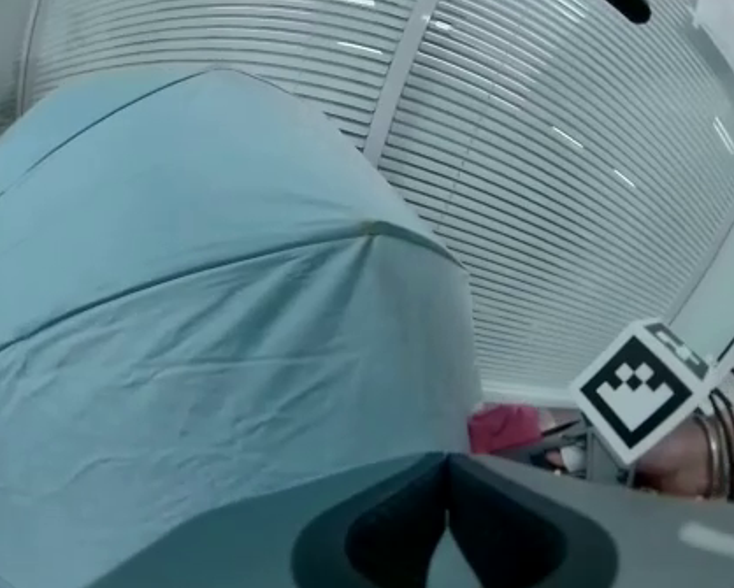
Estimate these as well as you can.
Question: How much distance separates the camera from pixel (285, 237)? A rough figure will do.
Answer: 13 centimeters

Question: Estimate how far from the lens pixel (478, 100) is. A rough figure will do.
Answer: 44 centimeters

Question: What's the depth of pixel (490, 448) in this frame? A rough figure will do.
Answer: 20 centimeters

Question: Tell me which of pixel (531, 272) and pixel (306, 369) sits nearer to the lens.
Answer: pixel (306, 369)

Question: Let me know the depth of pixel (590, 281). A rough figure will do.
Answer: 58 centimeters

Question: In this picture, how far from the camera is pixel (568, 325)? A rough figure will do.
Answer: 64 centimeters

Question: Compute the norm of the vector from pixel (590, 281) to pixel (568, 325). A rough figure will do.
Answer: 15 centimeters

